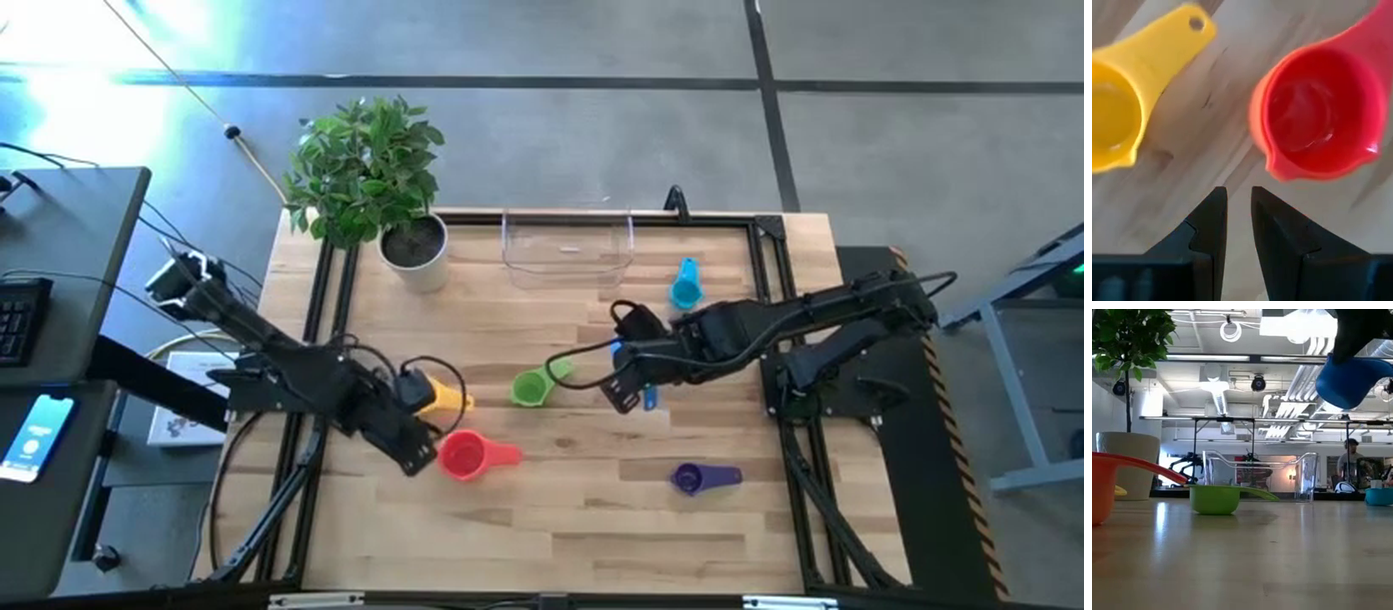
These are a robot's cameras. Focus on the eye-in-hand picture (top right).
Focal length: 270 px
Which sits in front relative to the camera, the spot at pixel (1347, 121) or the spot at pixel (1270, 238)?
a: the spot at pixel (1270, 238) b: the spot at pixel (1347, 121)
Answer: a
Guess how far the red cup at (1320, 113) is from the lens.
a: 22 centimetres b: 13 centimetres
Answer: a
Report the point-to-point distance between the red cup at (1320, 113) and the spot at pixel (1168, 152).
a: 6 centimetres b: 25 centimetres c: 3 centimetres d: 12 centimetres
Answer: d
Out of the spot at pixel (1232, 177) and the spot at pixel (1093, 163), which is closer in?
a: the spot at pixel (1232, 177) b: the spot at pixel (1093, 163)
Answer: b
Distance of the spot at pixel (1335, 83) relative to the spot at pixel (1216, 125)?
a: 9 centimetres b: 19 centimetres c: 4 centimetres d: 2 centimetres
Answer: a
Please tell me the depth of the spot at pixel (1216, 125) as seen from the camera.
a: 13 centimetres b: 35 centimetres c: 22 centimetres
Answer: c
